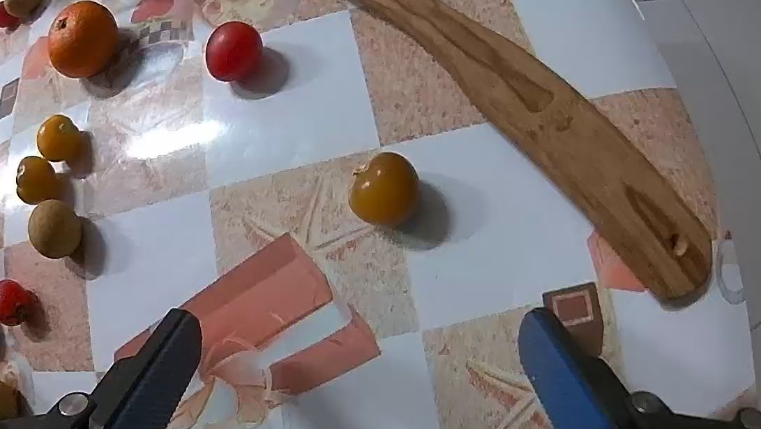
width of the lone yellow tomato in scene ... 2.1 centimetres.
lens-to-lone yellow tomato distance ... 12.6 centimetres.
